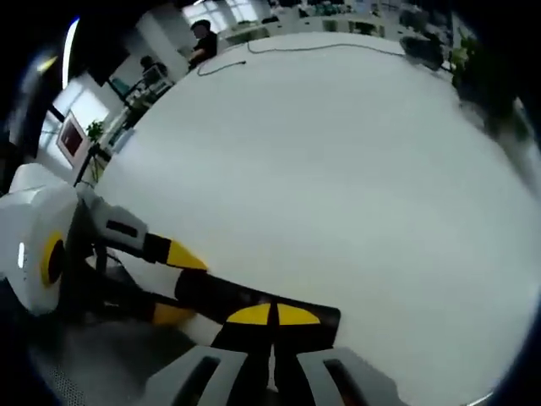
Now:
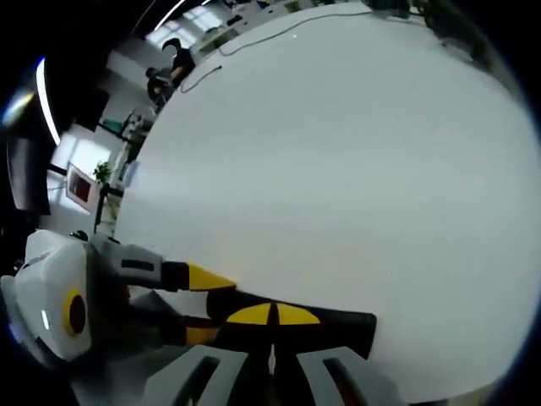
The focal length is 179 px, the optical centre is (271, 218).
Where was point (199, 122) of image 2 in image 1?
[209, 108]
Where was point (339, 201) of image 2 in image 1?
[327, 212]
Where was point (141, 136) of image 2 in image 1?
[143, 106]
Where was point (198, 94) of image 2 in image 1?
[214, 81]
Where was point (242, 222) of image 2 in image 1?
[231, 211]
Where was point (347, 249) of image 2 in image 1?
[327, 255]
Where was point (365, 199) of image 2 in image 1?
[351, 215]
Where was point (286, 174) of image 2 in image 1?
[283, 178]
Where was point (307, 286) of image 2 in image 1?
[283, 282]
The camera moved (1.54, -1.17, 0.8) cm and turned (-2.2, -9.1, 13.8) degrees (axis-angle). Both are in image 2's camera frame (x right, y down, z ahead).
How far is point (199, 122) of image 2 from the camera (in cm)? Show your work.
Match in image 1: (209, 108)
Lens distortion: too large to triangulate
Depth ~ 31.1 cm
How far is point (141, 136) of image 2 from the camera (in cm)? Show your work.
Match in image 1: (143, 106)
Lens distortion: too large to triangulate
Depth ~ 150.3 cm
